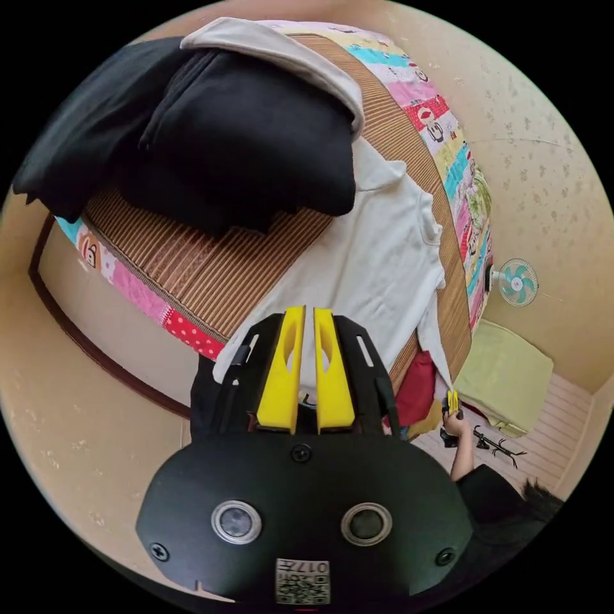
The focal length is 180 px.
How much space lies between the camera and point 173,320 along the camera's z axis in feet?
1.09

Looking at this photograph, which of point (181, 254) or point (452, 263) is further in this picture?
point (452, 263)

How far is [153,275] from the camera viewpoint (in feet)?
0.93

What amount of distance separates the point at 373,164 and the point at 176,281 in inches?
21.05

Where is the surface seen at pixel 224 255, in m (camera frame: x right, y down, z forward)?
(-0.169, -0.115, 0.325)

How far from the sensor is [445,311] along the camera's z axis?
2.450ft

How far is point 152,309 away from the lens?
1.025 ft

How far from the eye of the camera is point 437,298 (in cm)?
67.4

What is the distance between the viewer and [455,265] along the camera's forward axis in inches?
27.18

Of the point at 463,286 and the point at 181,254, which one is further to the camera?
the point at 463,286

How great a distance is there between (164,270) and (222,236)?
14.1 cm

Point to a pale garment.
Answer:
(275, 51)

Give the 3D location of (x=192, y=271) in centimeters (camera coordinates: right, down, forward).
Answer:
(-23.6, -8.4, 31.3)

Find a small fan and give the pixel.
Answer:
[517,281]

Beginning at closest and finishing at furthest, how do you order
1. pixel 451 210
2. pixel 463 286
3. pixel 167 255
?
pixel 167 255, pixel 451 210, pixel 463 286

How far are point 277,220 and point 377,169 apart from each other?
11.74 inches

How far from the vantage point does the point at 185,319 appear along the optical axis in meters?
0.34

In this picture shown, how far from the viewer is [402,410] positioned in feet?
2.49

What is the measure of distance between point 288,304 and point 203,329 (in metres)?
0.19

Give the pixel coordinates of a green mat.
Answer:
(505, 377)

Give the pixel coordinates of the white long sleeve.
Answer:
[377,256]
